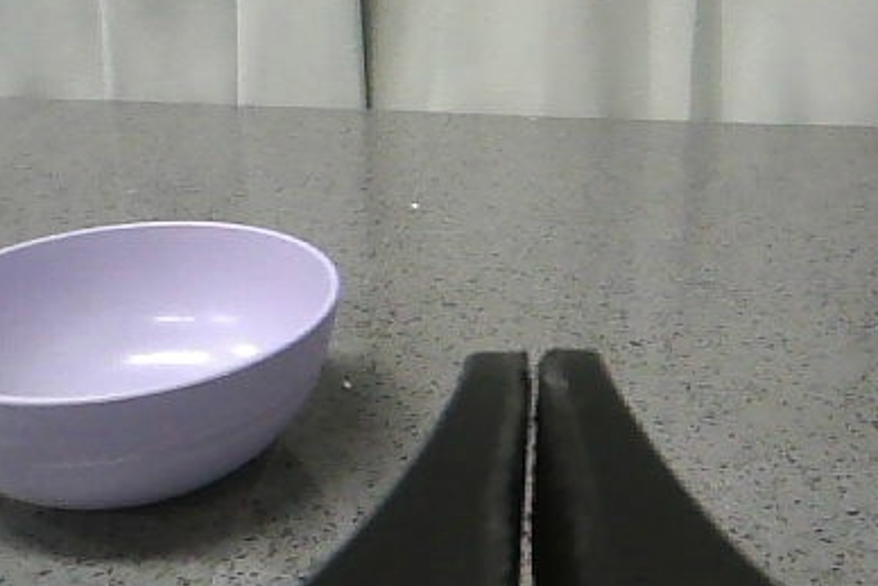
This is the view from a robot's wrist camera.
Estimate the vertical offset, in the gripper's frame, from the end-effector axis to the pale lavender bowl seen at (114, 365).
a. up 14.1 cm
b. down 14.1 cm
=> b
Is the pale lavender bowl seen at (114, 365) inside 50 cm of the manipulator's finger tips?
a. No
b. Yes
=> b
